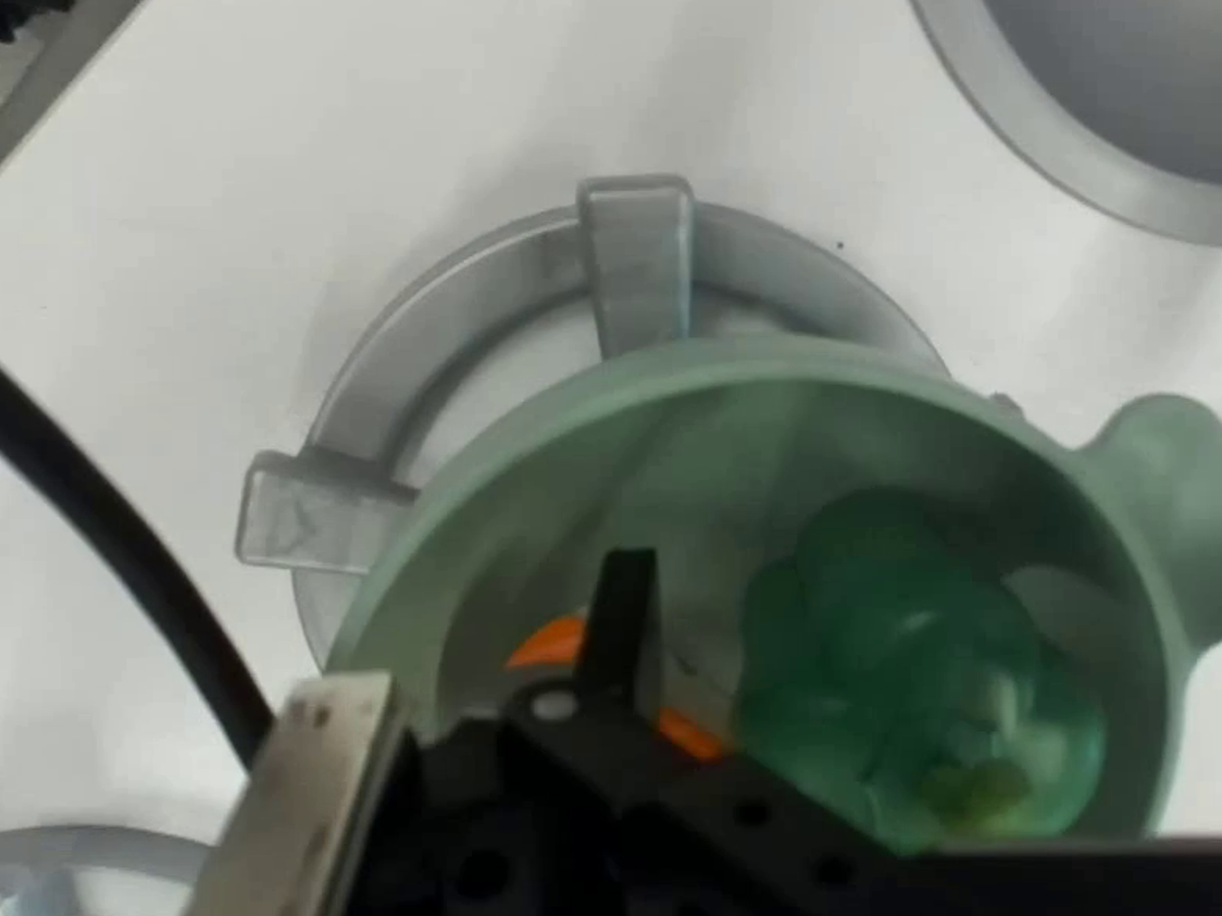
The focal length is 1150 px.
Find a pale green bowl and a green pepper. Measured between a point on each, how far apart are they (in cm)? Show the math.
Pale green bowl: pixel (772, 360), depth: about 13.3 cm
Green pepper: pixel (882, 658), depth: about 14.9 cm
Gap across the image: about 4.0 cm
Depth gap = 14.9 - 13.3 = 1.6 cm
Straight-line distance = sqrt(gap across the image^2 + depth gap^2) = sqrt(4.0^2 + 1.6^2) = 4.3 cm
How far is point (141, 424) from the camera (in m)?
0.20
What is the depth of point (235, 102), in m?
0.18
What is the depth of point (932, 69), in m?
0.20
